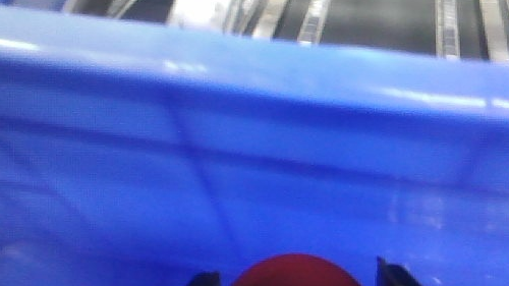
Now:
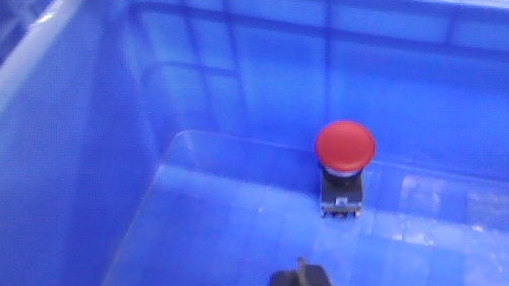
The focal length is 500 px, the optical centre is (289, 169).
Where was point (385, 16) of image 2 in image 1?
[307, 133]
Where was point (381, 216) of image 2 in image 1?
out of view
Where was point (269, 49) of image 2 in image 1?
[84, 164]
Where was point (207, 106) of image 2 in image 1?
[27, 220]
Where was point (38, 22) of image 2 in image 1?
out of view
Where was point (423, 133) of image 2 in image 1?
hidden
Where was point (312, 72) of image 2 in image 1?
[183, 198]
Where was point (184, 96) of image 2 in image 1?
out of view
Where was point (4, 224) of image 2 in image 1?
out of view
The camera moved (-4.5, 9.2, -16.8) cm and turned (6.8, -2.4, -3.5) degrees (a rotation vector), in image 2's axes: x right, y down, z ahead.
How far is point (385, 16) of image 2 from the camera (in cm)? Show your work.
In image 1: (307, 133)
Lens distortion: small
With the camera's turn undone = (307, 133) rotated by (-6.8, 2.4, 3.5) degrees = (328, 194)
Disparity in y = 194 - 16 = 178 px
Pixels from centre = 194 - 169 = 25 px
Depth = (focal length * move down - pixels from centre * move ahead) / disparity = (500 * 9.2 - 25 * (-16.8)) / 178 = (4600 - (-420)) / 178 = 5020 / 178 = 28.2 cm
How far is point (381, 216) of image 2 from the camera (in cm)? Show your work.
In image 1: out of view, so can't triangulate
Depth by eye: about 37.8 cm
